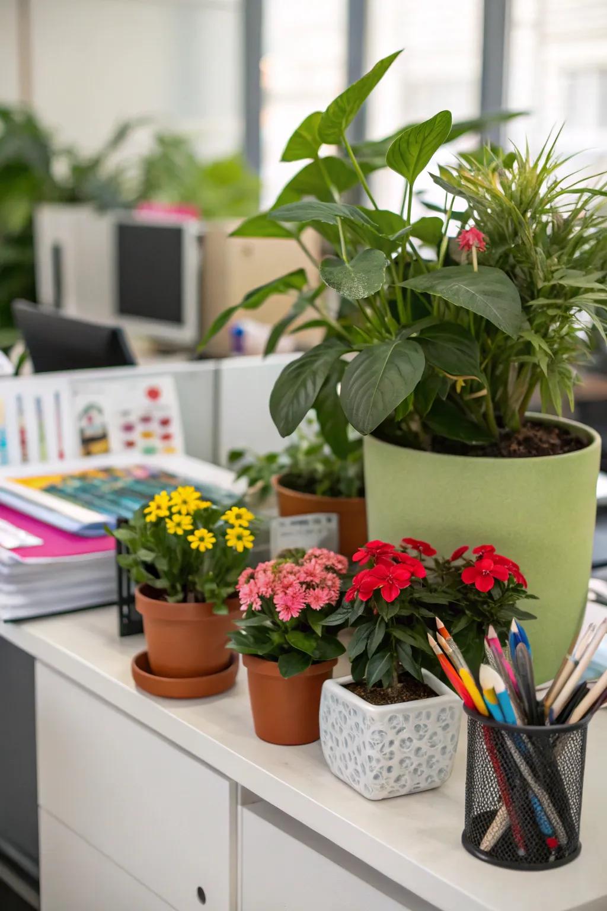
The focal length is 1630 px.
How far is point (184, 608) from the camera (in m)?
1.526
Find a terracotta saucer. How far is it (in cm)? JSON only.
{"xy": [183, 681], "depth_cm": 153.0}
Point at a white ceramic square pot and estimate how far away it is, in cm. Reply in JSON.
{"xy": [389, 740], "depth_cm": 134.7}
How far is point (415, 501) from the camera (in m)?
1.553
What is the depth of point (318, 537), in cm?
176.1
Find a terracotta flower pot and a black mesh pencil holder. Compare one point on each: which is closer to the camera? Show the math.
Terracotta flower pot: at (185, 635), depth ≈ 153.6 cm
Black mesh pencil holder: at (523, 793), depth ≈ 127.4 cm
Compare the depths: 127.4 < 153.6
Answer: black mesh pencil holder
